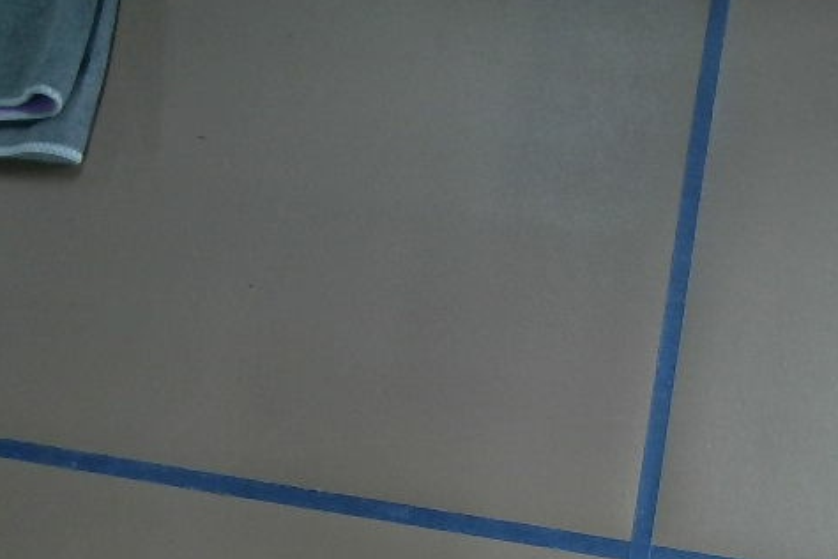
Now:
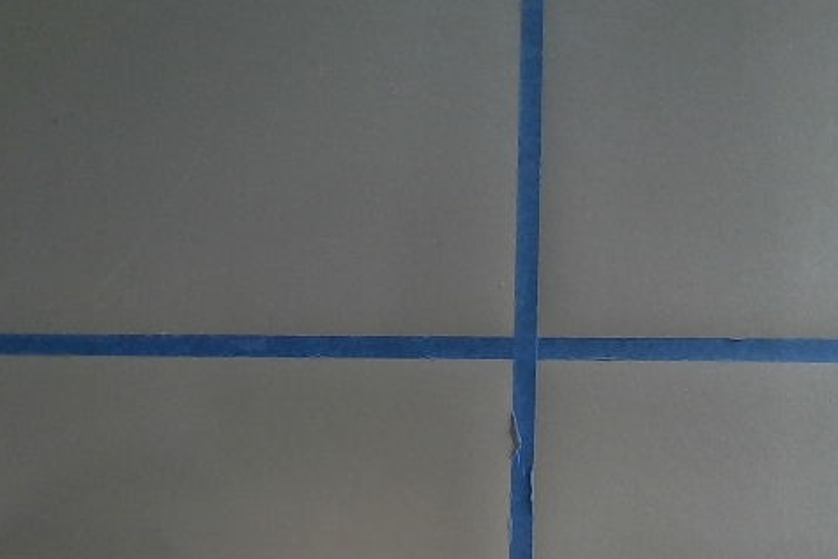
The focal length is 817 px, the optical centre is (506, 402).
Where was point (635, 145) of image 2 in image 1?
[755, 392]
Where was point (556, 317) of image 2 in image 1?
[669, 530]
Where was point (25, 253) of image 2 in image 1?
[205, 398]
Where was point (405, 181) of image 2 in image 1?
[553, 390]
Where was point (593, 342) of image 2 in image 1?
[699, 557]
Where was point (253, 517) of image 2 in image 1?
out of view
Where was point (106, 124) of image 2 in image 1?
[297, 297]
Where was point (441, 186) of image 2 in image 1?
[584, 399]
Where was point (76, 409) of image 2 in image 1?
[228, 546]
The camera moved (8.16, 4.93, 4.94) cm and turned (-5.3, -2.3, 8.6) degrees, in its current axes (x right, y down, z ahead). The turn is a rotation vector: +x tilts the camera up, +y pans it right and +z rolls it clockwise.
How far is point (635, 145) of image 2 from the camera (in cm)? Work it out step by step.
In image 1: (755, 392)
Lens distortion: small
Corrected for the turn = (755, 392) rotated by (5.3, 2.3, -8.6) degrees = (783, 275)
Shift in x = 783 - 635 = 148 px
Pixels from centre = 783 - 506 = 277 px
Depth = (focal length * move right - pixels from centre * move ahead) / shift = (817 * 8.16 - 277 * 4.94) / 148 = (6666.72 - 1368.38) / 148 = 5298.34 / 148 = 35.8 cm
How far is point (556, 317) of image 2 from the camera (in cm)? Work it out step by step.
In image 1: (669, 530)
Lens distortion: small
Corrected for the turn = (669, 530) rotated by (5.3, 2.3, -8.6) degrees = (713, 426)
Shift in x = 713 - 556 = 157 px
Pixels from centre = 713 - 506 = 207 px
Depth = (focal length * move right - pixels from centre * move ahead) / shift = (817 * 8.16 - 207 * 4.94) / 157 = (6666.72 - 1022.58) / 157 = 5644.14 / 157 = 35.9 cm
